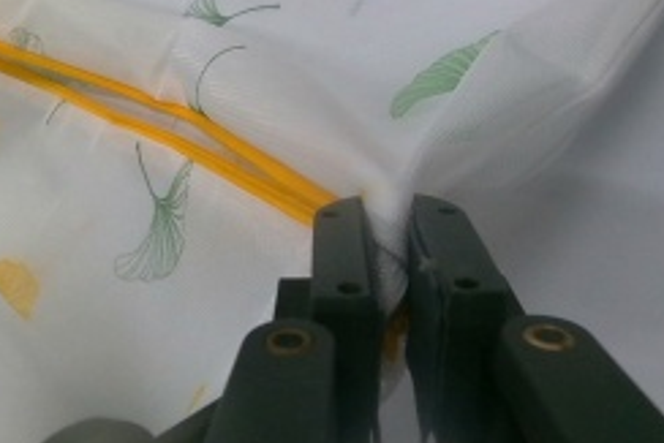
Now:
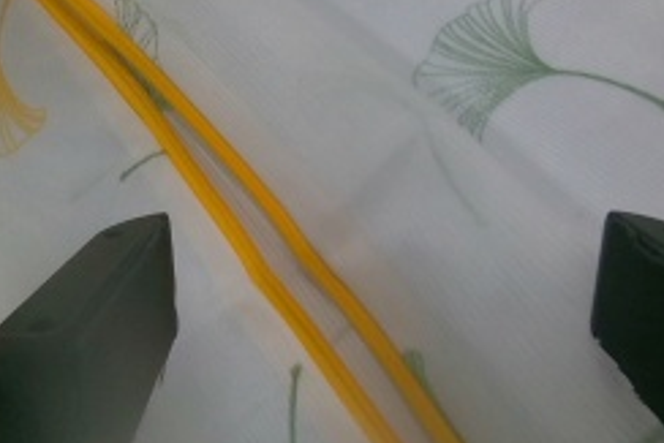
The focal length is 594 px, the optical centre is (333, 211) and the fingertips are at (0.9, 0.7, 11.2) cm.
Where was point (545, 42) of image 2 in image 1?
[224, 6]
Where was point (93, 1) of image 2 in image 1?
out of view
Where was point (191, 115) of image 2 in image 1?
[74, 73]
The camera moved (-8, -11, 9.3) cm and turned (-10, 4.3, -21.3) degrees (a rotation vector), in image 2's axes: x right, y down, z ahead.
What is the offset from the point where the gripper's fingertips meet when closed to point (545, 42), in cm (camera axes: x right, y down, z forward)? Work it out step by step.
Same point in image 1: (224, 6)
Lens distortion: small
Without the rotation = (224, 6) rotated by (10, -4.3, 21.3) degrees = (278, -158)
Shift in x = 278 - 545 = -267 px
Pixels from centre = 278 - 333 = -55 px
Depth = (focal length × move right - pixels from centre × move ahead) / shift = (594 × (-8) - (-55) × 9.3) / (-267) = (-4752 - (-511.5)) / (-267) = -4240.5 / (-267) = 15.9 cm
Right of the camera = (x - centre x) × depth / focal length = (545 - 333) × 15.9 / 594 = 5.7 cm
Down from the camera = (y - centre y) × depth / focal length = (42 - 211) × 15.9 / 594 = -4.5 cm
Offset = (right, down, depth) - fingertips = (5.7, -4.5, 15.9) - (0.9, 0.7, 11.2) = (4.8, -5.2, 4.7) cm
Would closing now pinch that exact spot? no
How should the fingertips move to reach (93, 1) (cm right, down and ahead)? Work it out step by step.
Same point in image 1: out of view, so can't triangulate
Depth ≈ 18.8 cm
Right of the camera = (x - centre x) × depth / focal length = (93 - 333) × 18.8 / 594 = -7.6 cm
Down from the camera = (y - centre y) × depth / focal length = (1 - 211) × 18.8 / 594 = -6.6 cm
Offset = (right, down, depth) - fingertips = (-7.6, -6.6, 18.8) - (0.9, 0.7, 11.2) = (-8.5, -7.3, 7.6) cm
Would closing now pinch that exact spot? no
